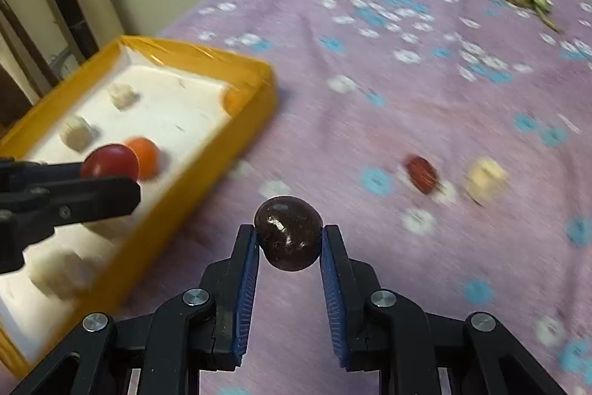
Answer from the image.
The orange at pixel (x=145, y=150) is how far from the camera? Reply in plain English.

It's roughly 9.8 inches from the lens.

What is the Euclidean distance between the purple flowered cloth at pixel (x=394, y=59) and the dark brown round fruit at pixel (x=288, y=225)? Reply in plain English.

10.3 inches or so.

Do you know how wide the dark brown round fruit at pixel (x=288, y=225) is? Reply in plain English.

It measures about 0.9 inches.

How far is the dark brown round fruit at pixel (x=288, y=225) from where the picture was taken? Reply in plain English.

Roughly 4.4 inches.

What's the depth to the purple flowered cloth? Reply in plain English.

That's 12.6 inches.

